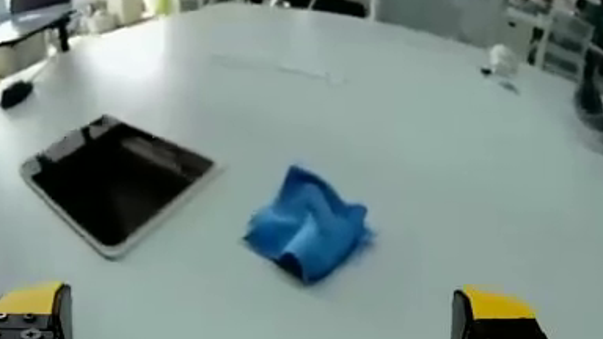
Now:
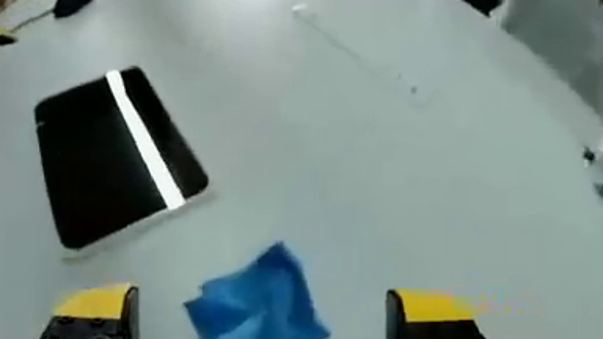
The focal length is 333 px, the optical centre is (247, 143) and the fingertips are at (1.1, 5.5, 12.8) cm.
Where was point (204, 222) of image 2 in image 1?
[226, 186]
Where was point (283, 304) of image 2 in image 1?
[322, 206]
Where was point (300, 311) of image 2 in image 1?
[337, 202]
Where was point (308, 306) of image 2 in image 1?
[341, 198]
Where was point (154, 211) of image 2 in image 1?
[176, 194]
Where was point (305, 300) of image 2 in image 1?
[336, 199]
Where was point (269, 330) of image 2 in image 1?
[323, 224]
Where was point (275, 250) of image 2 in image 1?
[293, 170]
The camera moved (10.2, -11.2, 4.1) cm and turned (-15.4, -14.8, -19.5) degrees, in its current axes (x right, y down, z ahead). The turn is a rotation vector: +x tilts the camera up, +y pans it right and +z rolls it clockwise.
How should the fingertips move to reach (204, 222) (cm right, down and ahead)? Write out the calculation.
In image 1: (226, 186)
Lens distortion: small
With the camera's turn undone = (226, 186) rotated by (15.4, 14.8, 19.5) degrees = (314, 102)
Disparity in y = 102 - 222 = -120 px
Pixels from centre = 102 - 143 = -41 px
Depth = (focal length * move down - pixels from centre * move ahead) / disparity = (333 * (-11.2) - (-41) * 4.1) / (-120) = (-3729.6 - (-168.1)) / (-120) = -3561.5 / (-120) = 29.7 cm
Right of the camera ~ -3.9 cm
Down from the camera ~ 7.2 cm
From the fingertips = (right, down, depth) - fingertips = (-3.9, 7.2, 29.7) - (1.1, 5.5, 12.8) = (-5.0, 1.7, 16.9) cm
Between the fingers? no
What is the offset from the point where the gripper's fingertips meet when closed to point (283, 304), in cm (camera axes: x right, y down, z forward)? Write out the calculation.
In image 1: (322, 206)
Lens distortion: too large to triangulate
Depth by eye ~ 22.9 cm
Right of the camera ~ 2.7 cm
Down from the camera ~ 12.1 cm
From the fingertips = (right, down, depth) - fingertips = (2.7, 12.1, 22.9) - (1.1, 5.5, 12.8) = (1.6, 6.6, 10.1) cm
Between the fingers? no
